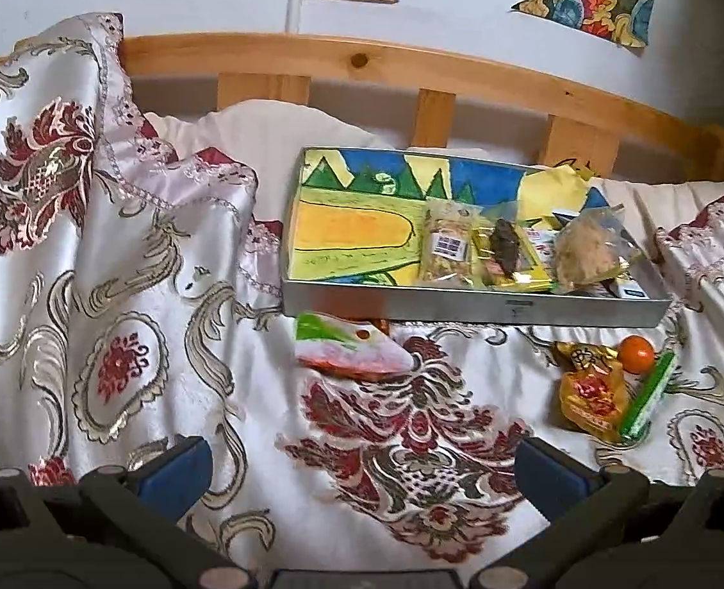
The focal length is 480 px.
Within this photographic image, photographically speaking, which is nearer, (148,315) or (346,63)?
(148,315)

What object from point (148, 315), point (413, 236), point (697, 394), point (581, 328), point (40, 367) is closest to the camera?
point (40, 367)

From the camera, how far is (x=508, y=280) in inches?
15.65

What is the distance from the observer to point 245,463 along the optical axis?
0.772 feet

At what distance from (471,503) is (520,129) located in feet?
1.777

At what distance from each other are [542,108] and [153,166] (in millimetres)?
486

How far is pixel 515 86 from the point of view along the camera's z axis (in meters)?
0.560

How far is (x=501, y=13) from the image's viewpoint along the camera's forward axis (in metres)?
0.569

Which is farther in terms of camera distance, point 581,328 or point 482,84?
point 482,84

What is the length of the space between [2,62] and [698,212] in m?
0.818

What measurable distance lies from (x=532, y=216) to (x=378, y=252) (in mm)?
208

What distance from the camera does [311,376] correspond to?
296 mm

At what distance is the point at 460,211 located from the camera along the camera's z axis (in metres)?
0.453

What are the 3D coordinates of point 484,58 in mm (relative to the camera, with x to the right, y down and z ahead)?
(158, -310, 553)

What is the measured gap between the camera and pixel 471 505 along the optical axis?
22.8 cm

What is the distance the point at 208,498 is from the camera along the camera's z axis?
204 mm

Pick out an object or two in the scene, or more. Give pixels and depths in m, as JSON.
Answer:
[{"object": "green stick pack", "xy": [648, 394], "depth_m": 0.300}, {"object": "orange-gold packet", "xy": [591, 394], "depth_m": 0.310}, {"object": "small orange ball", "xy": [636, 354], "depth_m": 0.342}, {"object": "pink-green-white packet", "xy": [352, 345], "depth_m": 0.283}, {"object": "grey metal tray", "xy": [477, 308], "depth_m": 0.361}, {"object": "patterned white-and-red bedspread", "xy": [40, 279], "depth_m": 0.225}]

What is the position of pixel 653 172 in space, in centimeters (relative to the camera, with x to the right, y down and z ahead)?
(46.2, -20.1, 63.9)
